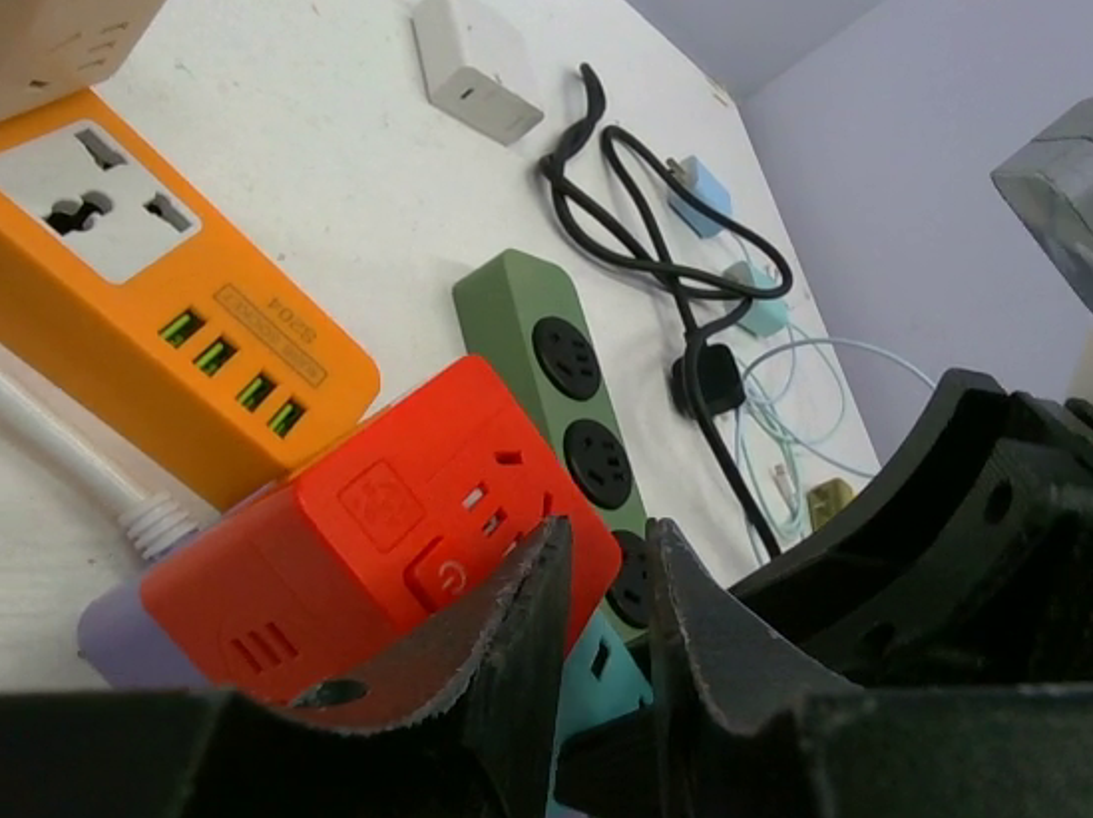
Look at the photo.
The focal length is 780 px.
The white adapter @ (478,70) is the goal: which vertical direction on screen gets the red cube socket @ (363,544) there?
Up
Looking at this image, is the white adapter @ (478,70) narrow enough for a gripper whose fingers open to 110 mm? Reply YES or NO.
YES
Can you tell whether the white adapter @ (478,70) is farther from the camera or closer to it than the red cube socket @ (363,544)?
Farther
